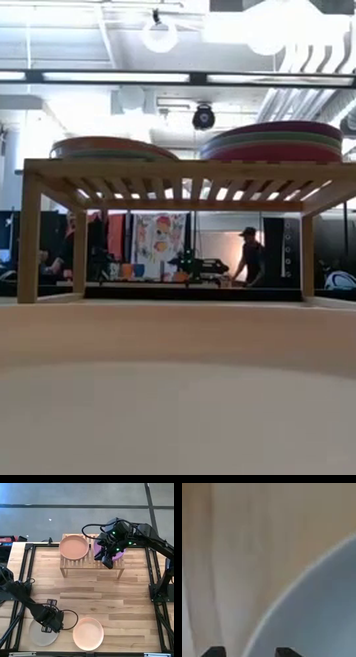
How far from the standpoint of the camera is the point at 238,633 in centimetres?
15.9

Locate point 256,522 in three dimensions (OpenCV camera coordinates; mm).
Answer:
(-5, -18, 146)

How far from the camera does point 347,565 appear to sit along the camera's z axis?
0.140 metres

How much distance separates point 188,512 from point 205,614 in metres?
0.042

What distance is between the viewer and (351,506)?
14.5 cm

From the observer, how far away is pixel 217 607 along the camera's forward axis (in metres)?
0.156

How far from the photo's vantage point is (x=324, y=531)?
0.483 ft

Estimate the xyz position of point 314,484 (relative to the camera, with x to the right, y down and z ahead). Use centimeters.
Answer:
(1.5, -3.0, 14.2)

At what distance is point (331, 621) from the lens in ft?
0.506

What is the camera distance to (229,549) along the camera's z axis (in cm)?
14.9

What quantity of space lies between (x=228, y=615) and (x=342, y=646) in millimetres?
48

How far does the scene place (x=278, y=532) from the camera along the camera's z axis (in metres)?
0.147

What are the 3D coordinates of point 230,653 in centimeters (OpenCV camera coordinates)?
(-1.6, 3.6, 16.2)

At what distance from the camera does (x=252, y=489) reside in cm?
14.3

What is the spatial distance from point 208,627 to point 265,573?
33 mm
